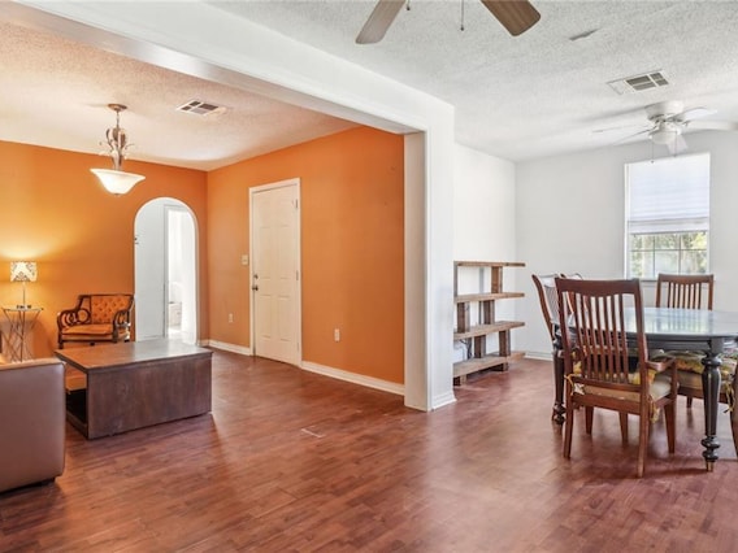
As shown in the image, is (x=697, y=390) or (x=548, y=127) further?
(x=548, y=127)

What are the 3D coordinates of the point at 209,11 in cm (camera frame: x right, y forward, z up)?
(-84, 248, 140)

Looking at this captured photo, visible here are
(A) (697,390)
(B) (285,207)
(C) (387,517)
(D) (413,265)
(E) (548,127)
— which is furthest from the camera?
(B) (285,207)

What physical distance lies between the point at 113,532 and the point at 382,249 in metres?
3.00

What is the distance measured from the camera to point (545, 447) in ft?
9.85

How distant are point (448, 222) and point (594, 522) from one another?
8.12 feet

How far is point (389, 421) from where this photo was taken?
3520 mm

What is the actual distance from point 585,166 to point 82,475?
5.61m

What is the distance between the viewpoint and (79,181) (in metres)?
5.69

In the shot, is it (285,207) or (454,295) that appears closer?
(454,295)

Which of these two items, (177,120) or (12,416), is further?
(177,120)

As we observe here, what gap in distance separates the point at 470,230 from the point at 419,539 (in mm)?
3913

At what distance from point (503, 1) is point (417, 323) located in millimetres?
2521

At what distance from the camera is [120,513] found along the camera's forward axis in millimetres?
2242

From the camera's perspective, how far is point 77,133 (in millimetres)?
4890

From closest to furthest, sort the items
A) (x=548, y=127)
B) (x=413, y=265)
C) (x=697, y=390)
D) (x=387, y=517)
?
(x=387, y=517) → (x=697, y=390) → (x=413, y=265) → (x=548, y=127)

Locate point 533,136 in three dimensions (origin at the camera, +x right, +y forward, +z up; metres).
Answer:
(1.74, 4.94, 1.48)

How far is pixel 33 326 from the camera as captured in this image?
17.6 feet

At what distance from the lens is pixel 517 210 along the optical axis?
612cm

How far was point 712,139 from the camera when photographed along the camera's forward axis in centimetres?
461

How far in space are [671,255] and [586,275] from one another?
0.88 m

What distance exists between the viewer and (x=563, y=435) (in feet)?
10.5

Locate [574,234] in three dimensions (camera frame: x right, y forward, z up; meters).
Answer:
(2.49, 5.62, 0.51)
